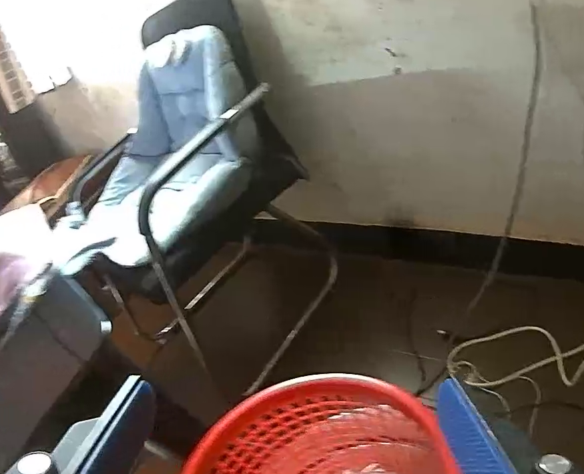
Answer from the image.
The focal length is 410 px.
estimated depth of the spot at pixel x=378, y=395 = 27.1 cm.
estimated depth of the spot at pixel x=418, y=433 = 25.0 cm.
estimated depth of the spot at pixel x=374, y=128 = 93.3 cm.
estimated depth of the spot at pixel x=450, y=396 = 9.8 cm.
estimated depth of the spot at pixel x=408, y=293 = 107.5 cm.
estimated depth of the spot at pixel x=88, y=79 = 133.3 cm.
